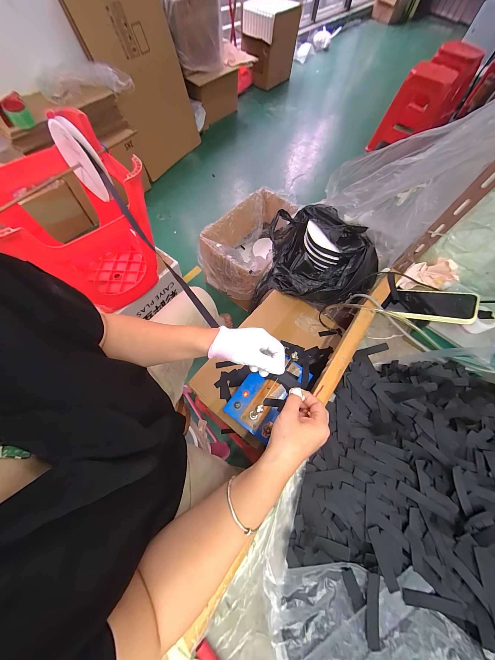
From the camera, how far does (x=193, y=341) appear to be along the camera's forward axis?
14.21 inches

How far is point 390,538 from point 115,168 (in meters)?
1.042

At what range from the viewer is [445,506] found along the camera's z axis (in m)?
0.334

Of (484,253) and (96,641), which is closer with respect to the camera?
(96,641)

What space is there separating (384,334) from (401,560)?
36.3cm

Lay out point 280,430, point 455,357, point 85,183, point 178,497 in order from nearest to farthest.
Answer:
point 280,430, point 178,497, point 455,357, point 85,183

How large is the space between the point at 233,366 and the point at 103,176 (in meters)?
0.601

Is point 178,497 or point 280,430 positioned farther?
point 178,497

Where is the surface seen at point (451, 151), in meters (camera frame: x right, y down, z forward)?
(0.357, -0.314, 0.404)

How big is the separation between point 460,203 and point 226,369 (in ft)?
1.895

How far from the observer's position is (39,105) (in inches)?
44.98

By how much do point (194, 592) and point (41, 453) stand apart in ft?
0.686

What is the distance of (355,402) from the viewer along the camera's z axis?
0.416m

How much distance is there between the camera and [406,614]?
298 mm

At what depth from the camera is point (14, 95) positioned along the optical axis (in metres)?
0.988

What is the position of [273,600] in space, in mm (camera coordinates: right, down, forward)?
(33, 347, 296)

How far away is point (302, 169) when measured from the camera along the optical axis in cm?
184.5

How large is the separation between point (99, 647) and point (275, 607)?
0.734ft

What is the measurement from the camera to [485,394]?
17.11 inches

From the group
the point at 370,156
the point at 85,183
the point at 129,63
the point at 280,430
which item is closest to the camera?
the point at 280,430

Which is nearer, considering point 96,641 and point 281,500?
point 96,641

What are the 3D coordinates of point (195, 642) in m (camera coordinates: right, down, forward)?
(-0.062, 0.376, 0.276)

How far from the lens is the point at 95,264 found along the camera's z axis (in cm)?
95.3
